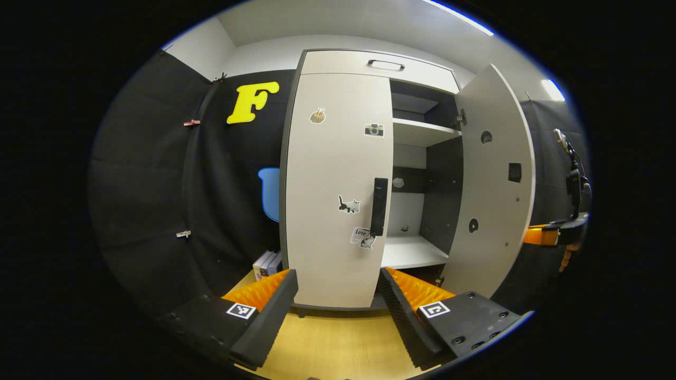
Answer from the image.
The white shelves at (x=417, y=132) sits 0.472 meters from the camera.
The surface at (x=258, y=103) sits 0.741 meters from the camera.
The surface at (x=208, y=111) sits 0.706 meters from the camera.
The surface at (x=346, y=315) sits 0.502 meters from the camera.
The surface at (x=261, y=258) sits 0.593 meters from the camera.
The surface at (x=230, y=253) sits 0.816 meters from the camera.
